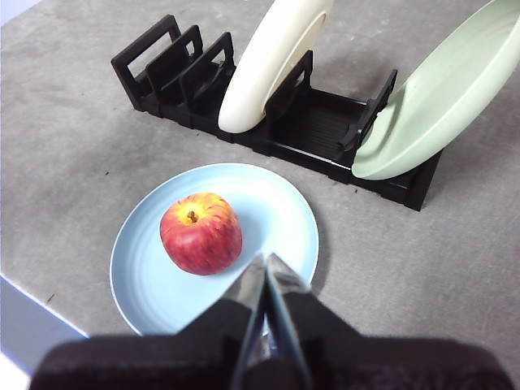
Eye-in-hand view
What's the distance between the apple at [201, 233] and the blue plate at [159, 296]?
9 centimetres
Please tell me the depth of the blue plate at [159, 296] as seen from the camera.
34 centimetres
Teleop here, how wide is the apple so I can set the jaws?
7 centimetres
